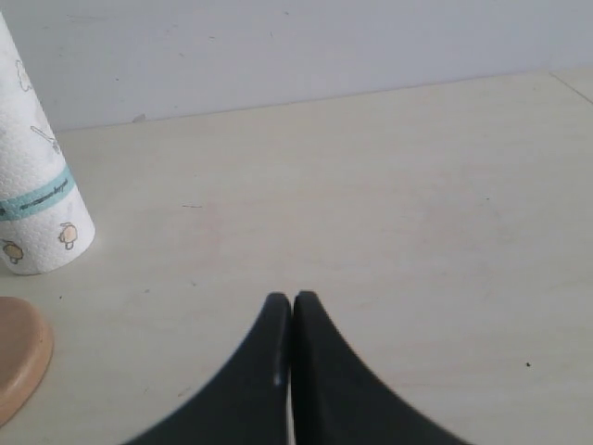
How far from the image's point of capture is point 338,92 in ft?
2.180

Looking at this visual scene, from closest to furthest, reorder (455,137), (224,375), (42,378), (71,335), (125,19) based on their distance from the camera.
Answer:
1. (224,375)
2. (42,378)
3. (71,335)
4. (455,137)
5. (125,19)

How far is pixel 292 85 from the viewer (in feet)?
2.151

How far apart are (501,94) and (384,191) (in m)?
0.274

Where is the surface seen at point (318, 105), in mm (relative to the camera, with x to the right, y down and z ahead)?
(33, -141, 652)

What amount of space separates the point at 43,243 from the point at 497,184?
0.423 metres

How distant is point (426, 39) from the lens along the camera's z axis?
627mm

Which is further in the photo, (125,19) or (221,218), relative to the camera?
(125,19)

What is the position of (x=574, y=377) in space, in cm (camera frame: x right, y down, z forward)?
(16.8, 10.4, 27.6)

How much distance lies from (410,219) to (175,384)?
24.1 cm

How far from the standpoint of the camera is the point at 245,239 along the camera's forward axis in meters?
0.421

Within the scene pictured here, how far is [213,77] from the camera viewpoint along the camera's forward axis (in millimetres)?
644

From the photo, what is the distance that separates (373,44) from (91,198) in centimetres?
41.3

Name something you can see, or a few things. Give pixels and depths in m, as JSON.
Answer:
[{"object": "white paper towel roll", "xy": [32, 213], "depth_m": 0.389}]

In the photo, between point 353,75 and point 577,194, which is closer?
point 577,194

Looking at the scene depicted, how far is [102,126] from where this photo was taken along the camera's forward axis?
0.679 meters

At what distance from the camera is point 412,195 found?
448 mm

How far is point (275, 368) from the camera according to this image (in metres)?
0.081
